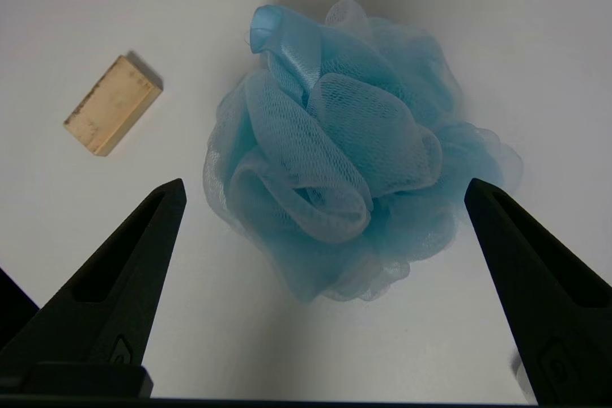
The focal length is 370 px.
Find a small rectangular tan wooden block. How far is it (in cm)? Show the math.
Pixel: (111, 105)
Endpoints: (81, 143), (147, 65)
Apparent size = √((147 - 81)² + (143 - 65)²) = 102 px
Actual size ≈ 6.8 cm
Depth = focal length · actual size / apparent size = 370 · 6.8 / 102 = 24.7 cm
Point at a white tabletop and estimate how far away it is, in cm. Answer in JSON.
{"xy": [12, 68], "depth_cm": 25.1}
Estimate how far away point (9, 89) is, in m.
0.252
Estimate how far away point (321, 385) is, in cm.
26.4
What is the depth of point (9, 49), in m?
0.250
